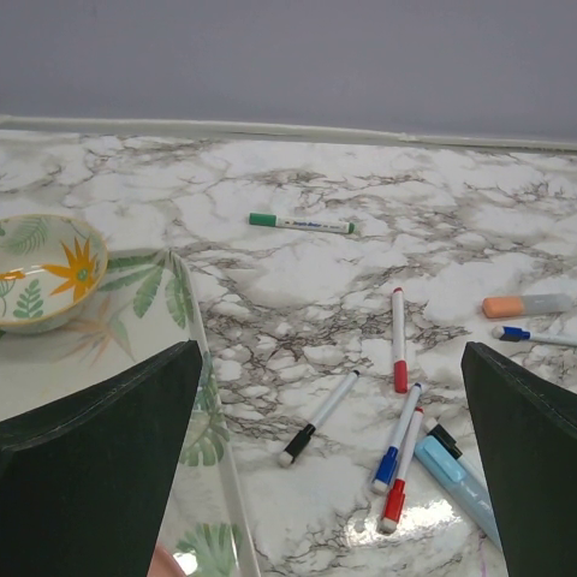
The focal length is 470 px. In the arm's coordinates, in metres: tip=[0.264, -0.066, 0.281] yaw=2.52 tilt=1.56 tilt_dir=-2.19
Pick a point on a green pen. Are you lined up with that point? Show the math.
Green pen: at (257, 219)
Going straight down, the gripper lands at: (270, 541)
Gap right in the image: about -0.052 m
Gap up in the image: about 0.329 m
Image right, in the arm's axes = (cos(yaw), sin(yaw)) = (cos(2.52), sin(2.52)) = (-0.813, 0.582)
Image up, in the arm's axes = (-sin(yaw), cos(yaw)) = (-0.582, -0.813)
Move = gap right * image right + gap up * image up = -0.052 * (-0.813, 0.582) + 0.329 * (-0.582, -0.813) = (-0.149, -0.298) m
Goal = tip + move = (0.264, -0.066) + (-0.149, -0.298) = (0.115, -0.364) m
Distance to move = sqrt((-0.149)^2 + (-0.298)^2) = 0.333 m
Lined up (within 0.02 m)? 0.333 >= 0.02, so no
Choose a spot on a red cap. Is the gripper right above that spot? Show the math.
Red cap: at (393, 504)
Going straight down, the gripper lands at: (270, 541)
Gap right in the image: about 0.094 m
Gap up in the image: about 0.028 m
Image right, in the arm's axes = (cos(yaw), sin(yaw)) = (cos(2.52), sin(2.52)) = (-0.813, 0.582)
Image up, in the arm's axes = (-sin(yaw), cos(yaw)) = (-0.582, -0.813)
Move = gap right * image right + gap up * image up = 0.094 * (-0.813, 0.582) + 0.028 * (-0.582, -0.813) = (-0.093, 0.032) m
Goal = tip + move = (0.264, -0.066) + (-0.093, 0.032) = (0.171, -0.034) m
Distance to move = sqrt((-0.093)^2 + 0.032^2) = 0.098 m
Lined up (within 0.02 m)? 0.098 >= 0.02, so no
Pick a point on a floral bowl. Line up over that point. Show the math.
Floral bowl: at (33, 267)
Going straight down, the gripper lands at: (270, 541)
Gap right in the image: about -0.244 m
Gap up in the image: about 0.212 m
Image right, in the arm's axes = (cos(yaw), sin(yaw)) = (cos(2.52), sin(2.52)) = (-0.813, 0.582)
Image up, in the arm's axes = (-sin(yaw), cos(yaw)) = (-0.582, -0.813)
Move = gap right * image right + gap up * image up = -0.244 * (-0.813, 0.582) + 0.212 * (-0.582, -0.813) = (0.075, -0.314) m
Goal = tip + move = (0.264, -0.066) + (0.075, -0.314) = (0.339, -0.380) m
Distance to move = sqrt(0.075^2 + (-0.314)^2) = 0.323 m
Lined up already (within 0.02 m)? 0.323 >= 0.02, so no
